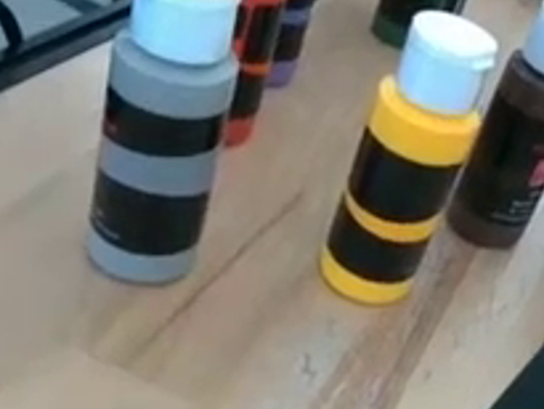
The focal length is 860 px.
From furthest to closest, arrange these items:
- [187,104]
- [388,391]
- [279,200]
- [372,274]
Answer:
[279,200] → [372,274] → [388,391] → [187,104]

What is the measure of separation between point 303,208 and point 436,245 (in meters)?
0.053

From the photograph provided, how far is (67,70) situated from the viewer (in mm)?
376

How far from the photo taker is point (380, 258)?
0.287 metres

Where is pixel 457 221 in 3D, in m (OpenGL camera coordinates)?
(0.074, -0.007, -0.339)

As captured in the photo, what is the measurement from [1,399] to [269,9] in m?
0.157

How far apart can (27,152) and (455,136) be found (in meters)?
0.153

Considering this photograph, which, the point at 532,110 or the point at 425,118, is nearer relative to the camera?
the point at 425,118

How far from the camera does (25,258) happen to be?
286 mm

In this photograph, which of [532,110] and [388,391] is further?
[532,110]

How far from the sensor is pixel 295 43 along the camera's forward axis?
0.392m

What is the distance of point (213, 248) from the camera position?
1.008 feet

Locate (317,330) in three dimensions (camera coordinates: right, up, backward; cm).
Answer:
(1.6, -4.1, -28.5)

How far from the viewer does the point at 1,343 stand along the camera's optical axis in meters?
0.258

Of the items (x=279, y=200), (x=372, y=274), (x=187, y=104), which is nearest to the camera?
(x=187, y=104)

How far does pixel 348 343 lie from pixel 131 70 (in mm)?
107

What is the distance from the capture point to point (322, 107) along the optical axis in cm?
39.9

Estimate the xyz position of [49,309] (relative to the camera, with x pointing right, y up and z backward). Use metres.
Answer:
(-0.061, -0.030, -0.272)

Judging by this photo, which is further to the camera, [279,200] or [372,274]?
[279,200]

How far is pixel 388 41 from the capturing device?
466 millimetres

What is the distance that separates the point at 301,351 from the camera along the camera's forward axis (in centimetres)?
27.6

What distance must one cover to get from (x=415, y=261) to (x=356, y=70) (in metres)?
0.166

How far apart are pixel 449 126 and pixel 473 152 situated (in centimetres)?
7.3
